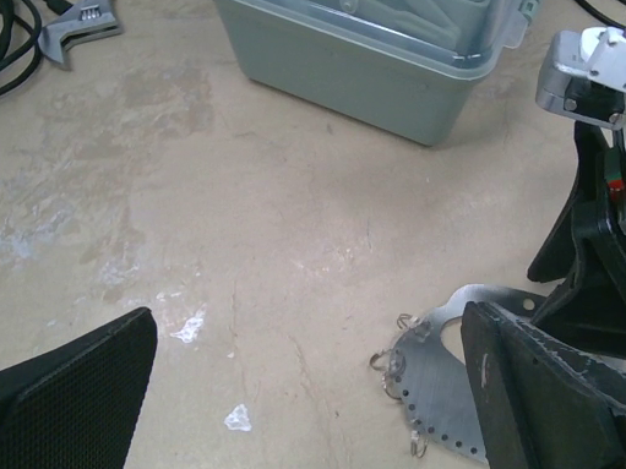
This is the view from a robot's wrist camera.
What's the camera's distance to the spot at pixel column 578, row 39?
0.225 m
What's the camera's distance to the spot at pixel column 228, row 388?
0.352 m
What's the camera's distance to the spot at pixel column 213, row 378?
0.355 m
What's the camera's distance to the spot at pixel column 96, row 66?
0.468 m
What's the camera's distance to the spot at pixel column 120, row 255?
0.394 m
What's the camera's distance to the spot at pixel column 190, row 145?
0.431 m
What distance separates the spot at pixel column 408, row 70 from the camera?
0.333 m
